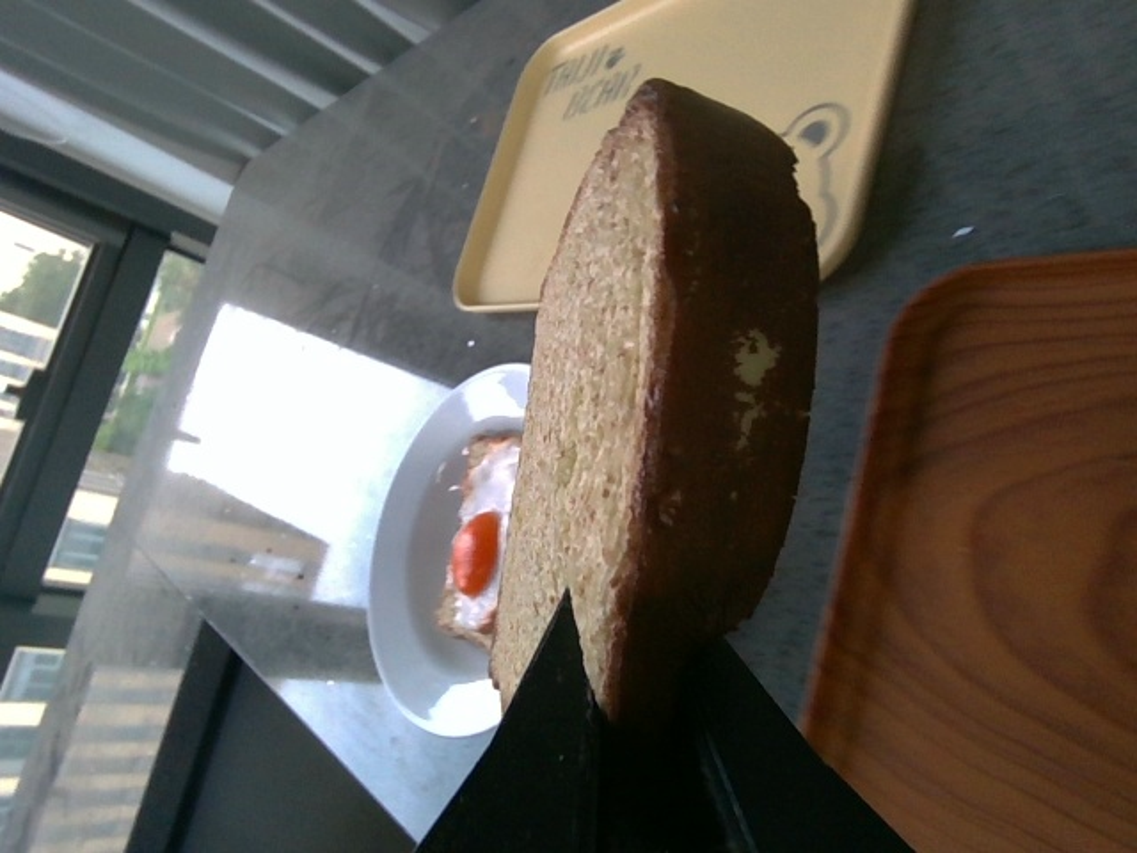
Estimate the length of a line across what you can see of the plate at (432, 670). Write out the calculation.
Physical size ≈ 19.3 cm
Edges: (428, 731), (456, 387)
Apparent size = √((456 − 428)² + (731 − 387)²) = 345 px
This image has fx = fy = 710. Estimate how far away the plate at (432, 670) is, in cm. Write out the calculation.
Depth = focal length × physical size / apparent size = 710 × 19.3 / 345 = 39.7 cm
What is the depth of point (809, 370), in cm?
7.5
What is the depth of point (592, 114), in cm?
46.9
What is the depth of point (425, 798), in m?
0.38
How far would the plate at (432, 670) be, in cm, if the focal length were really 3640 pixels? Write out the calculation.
Depth = focal length × physical size / apparent size = 3640 × 19.3 / 345 = 203.6 cm
